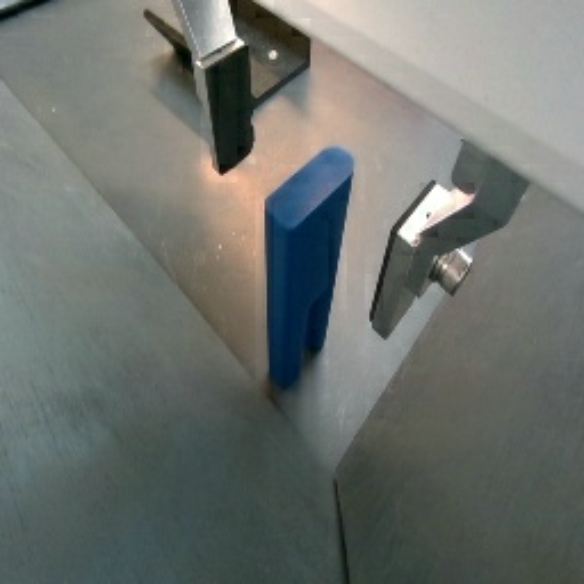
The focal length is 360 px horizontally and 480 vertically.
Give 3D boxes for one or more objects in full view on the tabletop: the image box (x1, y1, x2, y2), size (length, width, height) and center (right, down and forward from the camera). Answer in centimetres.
blue plastic block: [265, 148, 354, 388]; [4.0, 1.6, 10.0]; [0.6, 0.2, 17.1] cm

